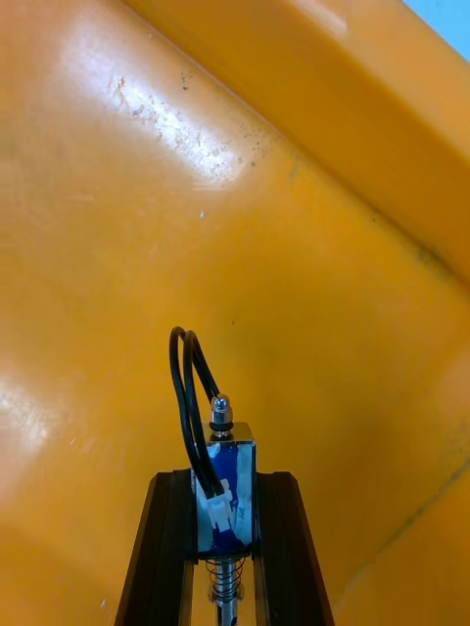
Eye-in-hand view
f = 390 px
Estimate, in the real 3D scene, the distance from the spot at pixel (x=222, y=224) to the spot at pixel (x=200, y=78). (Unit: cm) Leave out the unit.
5.6
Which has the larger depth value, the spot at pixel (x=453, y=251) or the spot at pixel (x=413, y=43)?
spot at pixel (x=453, y=251)
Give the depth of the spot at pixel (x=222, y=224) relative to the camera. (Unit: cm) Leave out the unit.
15.6
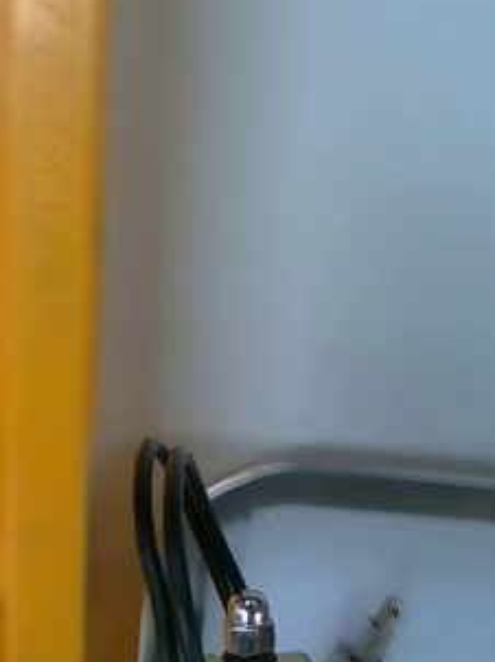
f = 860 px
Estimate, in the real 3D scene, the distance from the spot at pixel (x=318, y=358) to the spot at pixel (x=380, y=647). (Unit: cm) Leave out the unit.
9.5
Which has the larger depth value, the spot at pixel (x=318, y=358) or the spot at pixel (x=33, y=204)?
spot at pixel (x=318, y=358)
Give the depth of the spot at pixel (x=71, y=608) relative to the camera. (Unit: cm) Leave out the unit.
18.4
